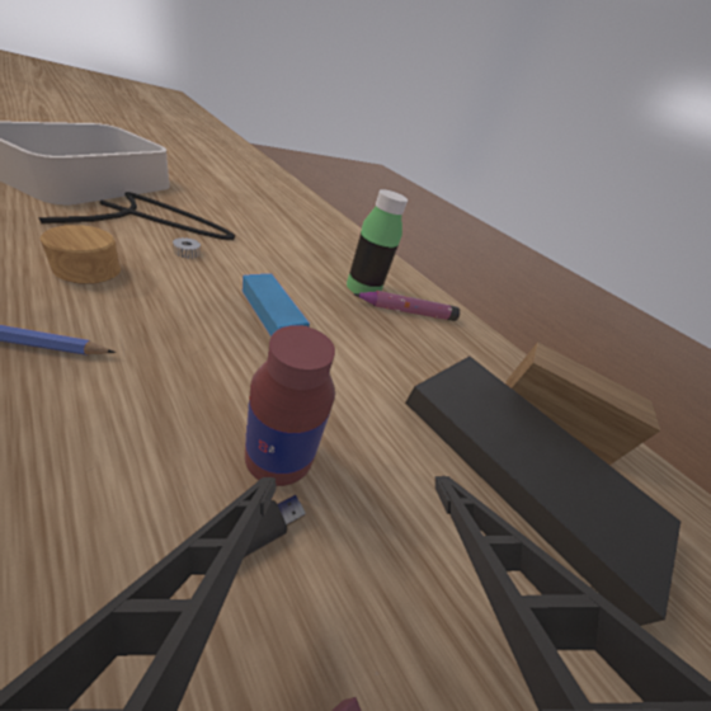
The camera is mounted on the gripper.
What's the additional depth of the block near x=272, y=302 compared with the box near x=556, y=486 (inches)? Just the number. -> 2.8
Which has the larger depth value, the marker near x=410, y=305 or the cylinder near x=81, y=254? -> marker
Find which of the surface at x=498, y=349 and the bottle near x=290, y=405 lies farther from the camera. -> surface at x=498, y=349
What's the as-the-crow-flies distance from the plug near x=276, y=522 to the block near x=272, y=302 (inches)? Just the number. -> 7.2
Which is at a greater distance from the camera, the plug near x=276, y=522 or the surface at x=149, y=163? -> surface at x=149, y=163
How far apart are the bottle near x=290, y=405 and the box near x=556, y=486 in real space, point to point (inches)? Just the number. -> 7.4
